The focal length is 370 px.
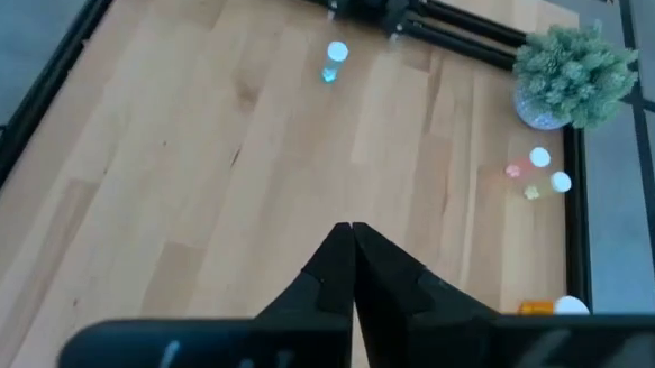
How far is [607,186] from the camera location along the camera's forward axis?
1.66 m

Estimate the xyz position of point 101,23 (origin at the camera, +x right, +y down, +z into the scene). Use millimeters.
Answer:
(-307, -219, 475)

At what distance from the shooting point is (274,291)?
418 mm

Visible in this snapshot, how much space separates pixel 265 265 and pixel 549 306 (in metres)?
0.34

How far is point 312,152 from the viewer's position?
1.586 feet

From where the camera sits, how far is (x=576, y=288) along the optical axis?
0.49m

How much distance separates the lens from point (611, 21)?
2051mm

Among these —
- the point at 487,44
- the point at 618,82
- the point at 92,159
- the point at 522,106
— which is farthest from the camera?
the point at 487,44

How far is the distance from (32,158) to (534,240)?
25.65 inches

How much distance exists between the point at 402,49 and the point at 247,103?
10.45 inches

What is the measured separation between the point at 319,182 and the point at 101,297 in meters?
0.28

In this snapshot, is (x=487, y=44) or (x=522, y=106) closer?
(x=522, y=106)

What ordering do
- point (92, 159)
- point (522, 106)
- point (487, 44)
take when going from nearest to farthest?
point (92, 159)
point (522, 106)
point (487, 44)

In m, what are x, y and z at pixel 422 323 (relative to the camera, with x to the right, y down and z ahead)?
(0.015, 0.022, 0.056)

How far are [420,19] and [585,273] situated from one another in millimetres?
445

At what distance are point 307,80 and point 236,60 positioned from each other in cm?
10.3

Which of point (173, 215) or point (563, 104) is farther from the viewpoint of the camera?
point (563, 104)

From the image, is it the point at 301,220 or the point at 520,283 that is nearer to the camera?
the point at 301,220

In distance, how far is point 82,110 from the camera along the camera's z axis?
43.2 cm

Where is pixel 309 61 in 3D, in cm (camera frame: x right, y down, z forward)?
(-2.7, -18.1, 52.8)

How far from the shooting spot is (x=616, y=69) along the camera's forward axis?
464 mm

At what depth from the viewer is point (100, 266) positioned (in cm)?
38.4

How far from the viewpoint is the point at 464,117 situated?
55.8cm
